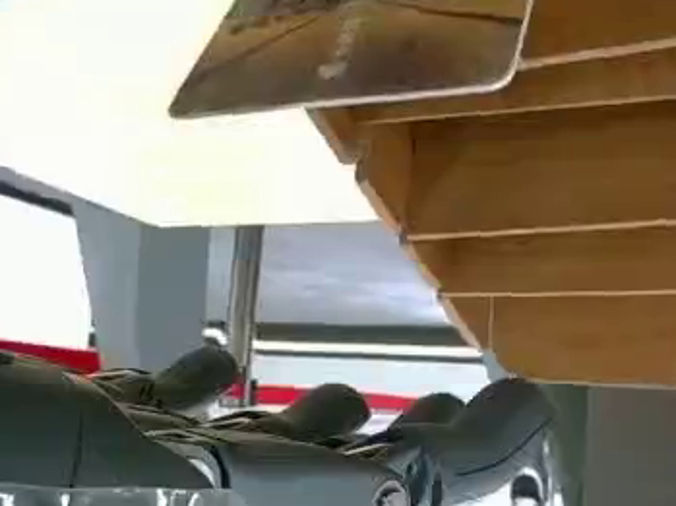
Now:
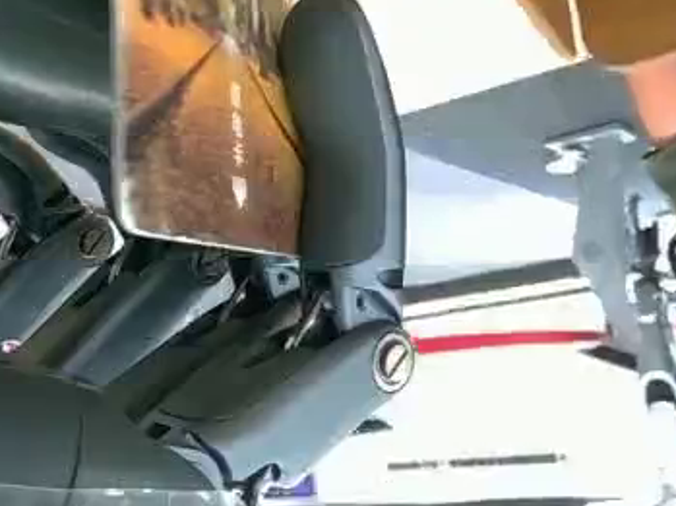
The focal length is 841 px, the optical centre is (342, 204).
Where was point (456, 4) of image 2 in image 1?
hidden
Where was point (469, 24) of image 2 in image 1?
hidden
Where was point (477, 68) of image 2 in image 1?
hidden
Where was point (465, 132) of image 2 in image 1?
hidden
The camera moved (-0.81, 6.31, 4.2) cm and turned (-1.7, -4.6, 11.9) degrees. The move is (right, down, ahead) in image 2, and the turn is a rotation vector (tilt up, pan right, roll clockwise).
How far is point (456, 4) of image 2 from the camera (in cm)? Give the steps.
In image 1: hidden, so can't triangulate
Depth by eye ~ 48.9 cm
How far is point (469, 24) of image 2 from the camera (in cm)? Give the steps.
In image 1: hidden, so can't triangulate
Depth by eye ~ 51.6 cm
